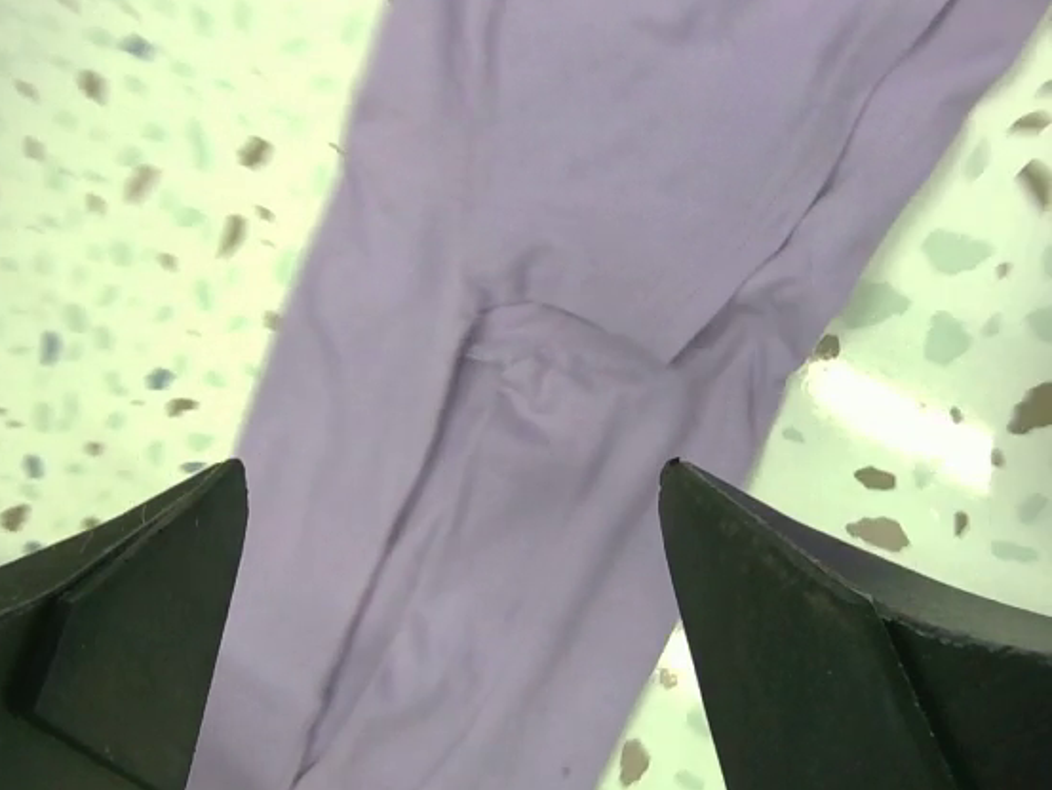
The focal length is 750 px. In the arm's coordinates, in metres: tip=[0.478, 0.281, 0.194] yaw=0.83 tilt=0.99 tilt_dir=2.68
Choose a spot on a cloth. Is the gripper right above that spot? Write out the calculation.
Cloth: at (640, 141)
Going straight down, the gripper lands at: (618, 454)
Offset right in the picture ≈ 0.011 m
Offset up in the picture ≈ 0.132 m
Picture right, in the arm's axes = (cos(yaw), sin(yaw)) = (cos(0.83), sin(0.83)) = (0.675, 0.738)
Picture up, in the arm's axes = (-sin(yaw), cos(yaw)) = (-0.738, 0.675)
Move = offset right × picture right + offset up × picture up = 0.011 × (0.675, 0.738) + 0.132 × (-0.738, 0.675) = (-0.090, 0.097) m
New position = tip + move = (0.478, 0.281) + (-0.090, 0.097) = (0.388, 0.378) m
Distance to move = √((-0.090)² + 0.097²) = 0.132 m
Lined up (within 0.02 m)? 0.132 ≥ 0.02, so no
